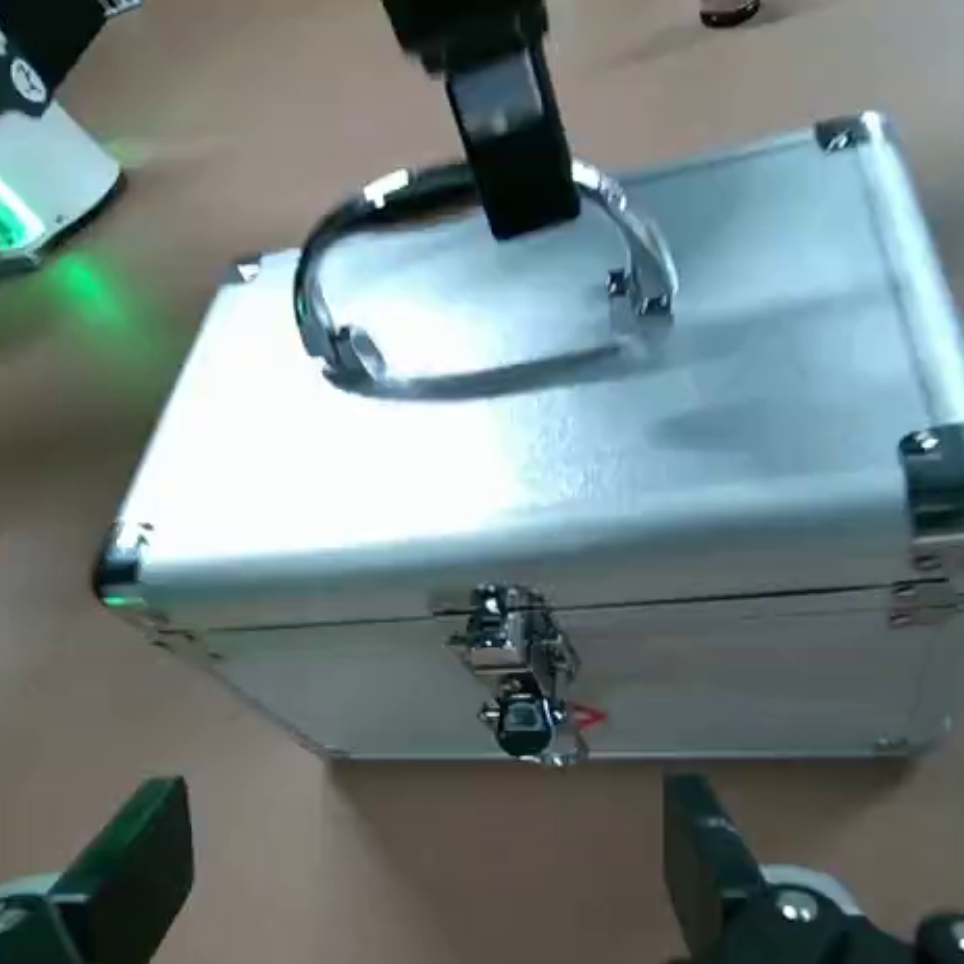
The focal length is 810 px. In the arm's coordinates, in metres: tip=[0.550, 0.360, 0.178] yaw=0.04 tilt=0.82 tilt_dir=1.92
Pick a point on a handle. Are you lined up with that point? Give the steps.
Handle: pixel (398, 196)
Where the gripper would land if lowered straight down: (609, 934)
Gap right in the picture: about -0.003 m
Gap up in the picture: about 0.154 m
Picture right, in the arm's axes = (cos(yaw), sin(yaw)) = (cos(0.04), sin(0.04)) = (0.999, 0.040)
Picture up, in the arm's axes = (-sin(yaw), cos(yaw)) = (-0.040, 0.999)
Move = gap right * picture right + gap up * picture up = -0.003 * (0.999, 0.040) + 0.154 * (-0.040, 0.999) = (-0.009, 0.154) m
Target = tip + move = (0.550, 0.360) + (-0.009, 0.154) = (0.541, 0.514) m
Length of the move = sqrt((-0.009)^2 + 0.154^2) = 0.154 m
Lined up (within 0.02 m)? 0.154 >= 0.02, so no
